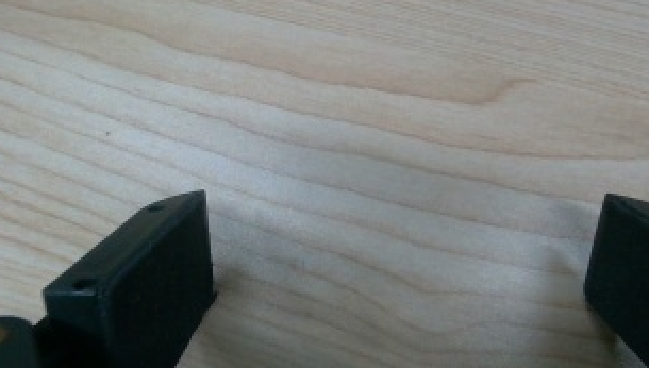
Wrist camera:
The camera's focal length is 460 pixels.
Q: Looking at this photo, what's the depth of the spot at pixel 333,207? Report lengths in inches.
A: 4.3 in
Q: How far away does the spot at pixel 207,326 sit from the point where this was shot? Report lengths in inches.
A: 3.9 in
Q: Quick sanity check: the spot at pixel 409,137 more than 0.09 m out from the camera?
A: yes
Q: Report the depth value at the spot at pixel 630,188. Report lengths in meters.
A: 0.107 m
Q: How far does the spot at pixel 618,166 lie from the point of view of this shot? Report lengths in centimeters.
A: 11.0 cm
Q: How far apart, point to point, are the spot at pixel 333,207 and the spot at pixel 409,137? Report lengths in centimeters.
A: 2.8 cm
